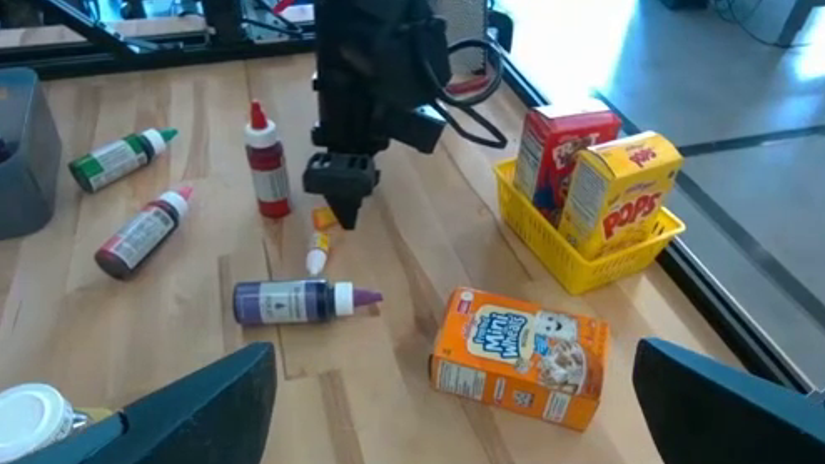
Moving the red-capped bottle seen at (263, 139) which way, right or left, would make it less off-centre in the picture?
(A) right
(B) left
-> (A)
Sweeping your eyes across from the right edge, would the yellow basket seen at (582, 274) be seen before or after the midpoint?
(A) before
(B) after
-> (A)
